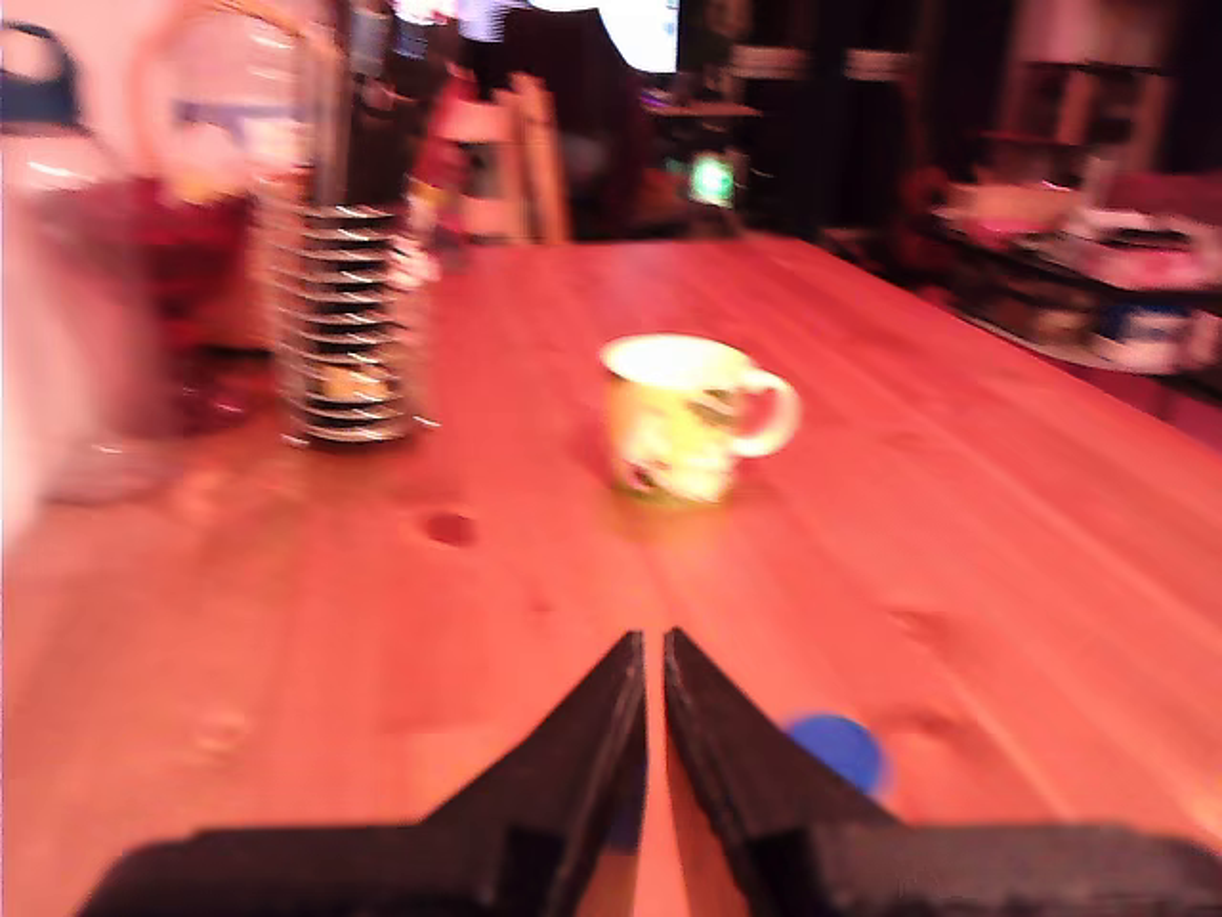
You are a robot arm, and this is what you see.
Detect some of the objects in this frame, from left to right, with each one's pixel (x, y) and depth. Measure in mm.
1. clear plastic bottle: [88, 415]; 488 mm
2. metal wire utensil holder: [344, 344]; 504 mm
3. yellow mug: [674, 402]; 468 mm
4. blue round object: [842, 744]; 318 mm

